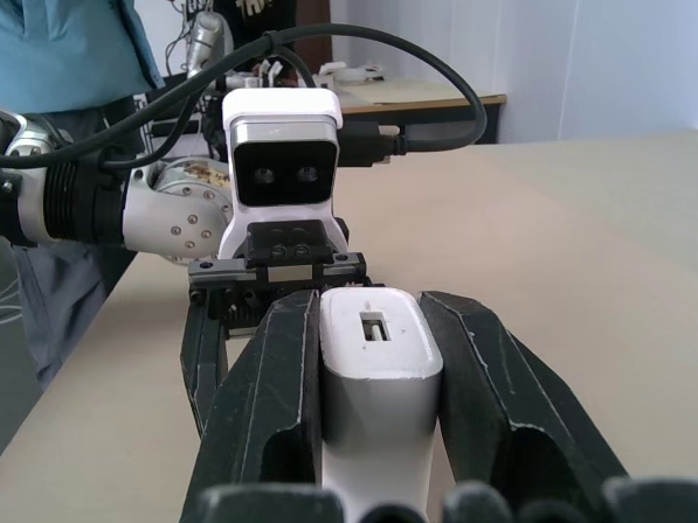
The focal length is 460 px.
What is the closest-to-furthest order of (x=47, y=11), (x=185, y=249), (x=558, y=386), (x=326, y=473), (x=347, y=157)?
(x=558, y=386) < (x=326, y=473) < (x=347, y=157) < (x=185, y=249) < (x=47, y=11)

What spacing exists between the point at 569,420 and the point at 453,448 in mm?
20

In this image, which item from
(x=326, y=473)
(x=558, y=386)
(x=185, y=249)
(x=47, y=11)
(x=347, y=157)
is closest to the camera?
(x=558, y=386)

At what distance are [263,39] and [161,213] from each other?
0.376 ft

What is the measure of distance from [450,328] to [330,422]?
0.087ft

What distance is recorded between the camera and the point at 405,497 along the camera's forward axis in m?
0.092

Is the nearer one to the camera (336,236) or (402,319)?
(402,319)

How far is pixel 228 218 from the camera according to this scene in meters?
0.267

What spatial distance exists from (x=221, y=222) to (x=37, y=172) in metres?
0.097

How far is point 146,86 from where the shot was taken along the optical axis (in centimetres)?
88.7

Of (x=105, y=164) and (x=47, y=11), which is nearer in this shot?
(x=105, y=164)

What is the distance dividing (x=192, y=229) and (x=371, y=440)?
0.693 ft

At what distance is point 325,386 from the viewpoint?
0.078 m

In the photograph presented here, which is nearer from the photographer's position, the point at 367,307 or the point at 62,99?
the point at 367,307

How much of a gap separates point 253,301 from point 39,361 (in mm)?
899

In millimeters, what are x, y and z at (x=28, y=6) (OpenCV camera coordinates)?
(-517, -413, 719)

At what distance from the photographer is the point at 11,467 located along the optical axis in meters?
0.188

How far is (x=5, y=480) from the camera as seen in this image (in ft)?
0.596

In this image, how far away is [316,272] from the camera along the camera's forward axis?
19.3 cm

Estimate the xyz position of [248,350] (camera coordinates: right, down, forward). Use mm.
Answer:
(-15, 14, 70)

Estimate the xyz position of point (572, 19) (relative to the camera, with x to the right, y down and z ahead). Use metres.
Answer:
(0.443, -0.483, 0.920)

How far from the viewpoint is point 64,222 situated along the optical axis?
247 millimetres

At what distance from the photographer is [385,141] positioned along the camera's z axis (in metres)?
0.200
